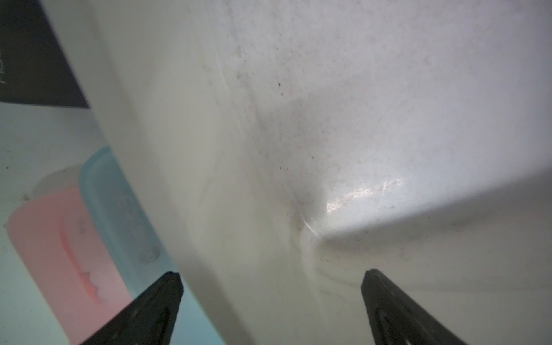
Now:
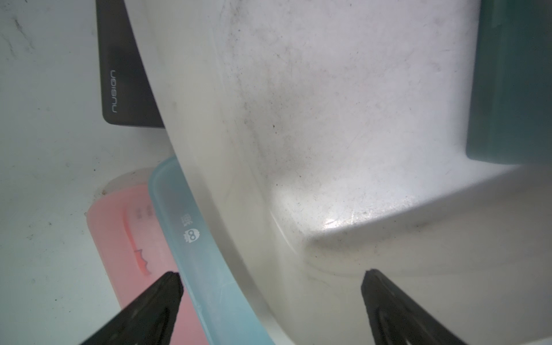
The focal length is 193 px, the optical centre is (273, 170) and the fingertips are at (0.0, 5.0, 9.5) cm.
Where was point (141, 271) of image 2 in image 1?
[90, 298]
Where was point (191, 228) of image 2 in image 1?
[147, 246]
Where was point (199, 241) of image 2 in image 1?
[160, 263]
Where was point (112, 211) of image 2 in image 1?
[43, 222]
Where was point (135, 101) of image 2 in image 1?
[37, 67]
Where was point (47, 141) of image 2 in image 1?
out of view
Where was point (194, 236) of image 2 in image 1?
[153, 255]
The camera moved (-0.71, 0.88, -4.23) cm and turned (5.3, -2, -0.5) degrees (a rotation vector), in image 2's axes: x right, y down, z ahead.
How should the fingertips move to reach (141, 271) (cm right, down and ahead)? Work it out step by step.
In image 1: (90, 298)
Lens distortion: small
Corrected for the turn = (90, 298) rotated by (-5.3, 2, 0.5) degrees = (89, 319)
Parallax in x = 89 - 141 = -52 px
Pixels from centre = 89 - 273 = -184 px
Depth = (focal length * move right - pixels from centre * move ahead) / parallax = (193 * (-0.71) - (-184) * (-4.23)) / (-52) = (-137.03 - 778.32) / (-52) = -915.35 / (-52) = 17.6 cm
Right of the camera ≈ -12.1 cm
Down from the camera ≈ 8.7 cm
From the fingertips = (right, down, depth) - fingertips = (-12.1, 8.7, 17.6) - (0.0, 5.0, 9.5) = (-12.1, 3.7, 8.1) cm
Between the fingers? no
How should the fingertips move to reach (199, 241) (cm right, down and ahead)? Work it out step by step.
In image 1: (160, 263)
Lens distortion: small
Corrected for the turn = (160, 263) rotated by (-5.3, 2, 0.5) degrees = (163, 283)
Parallax in y = 283 - 241 = 42 px
Pixels from centre = 283 - 170 = 113 px
Depth = (focal length * move down - pixels from centre * move ahead) / parallax = (193 * 0.88 - 113 * (-4.23)) / 42 = (169.84 - (-477.99)) / 42 = 647.83 / 42 = 15.4 cm
Right of the camera ≈ -5.9 cm
Down from the camera ≈ 5.3 cm
From the fingertips = (right, down, depth) - fingertips = (-5.9, 5.3, 15.4) - (0.0, 5.0, 9.5) = (-5.9, 0.3, 5.9) cm
Between the fingers? no
